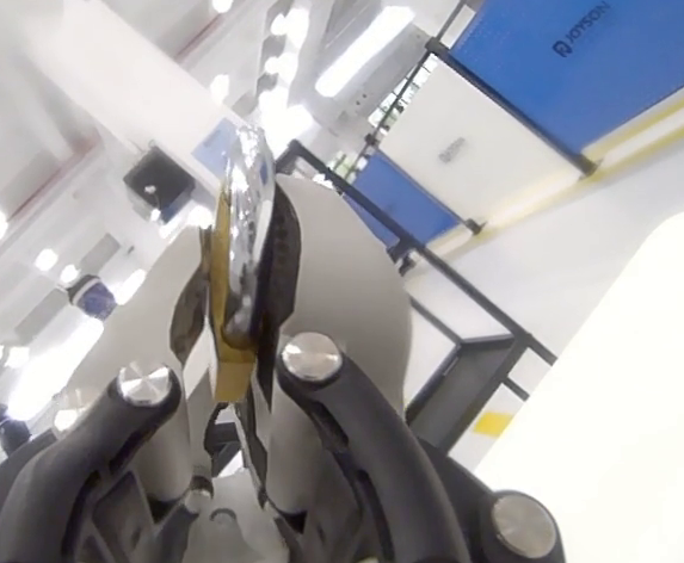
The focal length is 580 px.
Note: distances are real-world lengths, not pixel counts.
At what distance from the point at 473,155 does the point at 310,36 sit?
10.072 feet

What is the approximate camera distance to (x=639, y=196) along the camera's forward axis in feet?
8.65

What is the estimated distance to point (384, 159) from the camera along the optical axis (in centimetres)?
414.9

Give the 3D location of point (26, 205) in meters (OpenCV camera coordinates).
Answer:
(-2.967, -0.691, 4.967)

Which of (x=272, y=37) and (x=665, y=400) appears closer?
(x=665, y=400)

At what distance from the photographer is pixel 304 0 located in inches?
218.06

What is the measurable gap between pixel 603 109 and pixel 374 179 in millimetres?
1702

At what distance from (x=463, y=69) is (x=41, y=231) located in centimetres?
427.3

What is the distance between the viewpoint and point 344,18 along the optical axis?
6216mm

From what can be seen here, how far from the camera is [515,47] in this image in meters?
3.01

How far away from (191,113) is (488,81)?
167.1 cm

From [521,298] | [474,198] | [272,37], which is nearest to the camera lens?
[521,298]

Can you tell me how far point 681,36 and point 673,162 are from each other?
1.730 ft

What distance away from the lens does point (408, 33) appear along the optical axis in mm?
6353

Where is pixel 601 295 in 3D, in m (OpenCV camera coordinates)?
(0.944, 0.049, 2.291)

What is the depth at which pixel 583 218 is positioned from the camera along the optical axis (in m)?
3.00

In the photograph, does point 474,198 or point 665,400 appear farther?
point 474,198

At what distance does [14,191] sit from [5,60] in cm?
149.9

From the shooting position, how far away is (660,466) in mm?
435

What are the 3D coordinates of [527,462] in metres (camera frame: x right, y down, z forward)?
(0.170, 0.169, 0.581)

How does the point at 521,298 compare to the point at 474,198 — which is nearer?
the point at 521,298

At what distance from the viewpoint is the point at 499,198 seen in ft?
12.95

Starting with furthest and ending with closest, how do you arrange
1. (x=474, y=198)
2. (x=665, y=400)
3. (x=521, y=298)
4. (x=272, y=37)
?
(x=272, y=37)
(x=474, y=198)
(x=521, y=298)
(x=665, y=400)
